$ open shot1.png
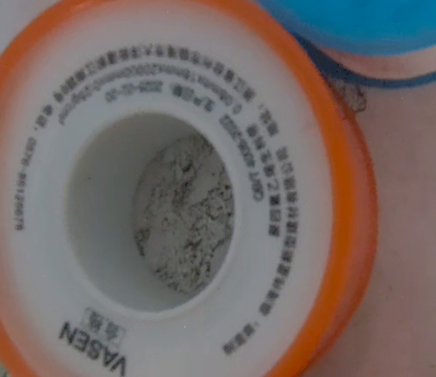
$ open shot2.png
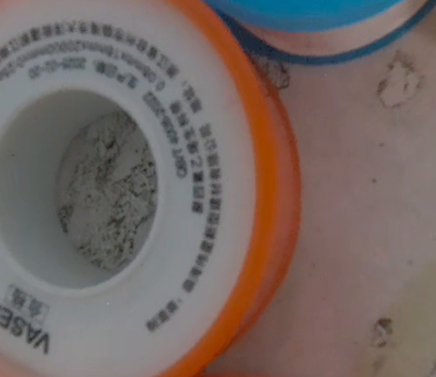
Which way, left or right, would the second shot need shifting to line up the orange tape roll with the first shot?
right

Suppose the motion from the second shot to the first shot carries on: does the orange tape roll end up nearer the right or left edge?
right

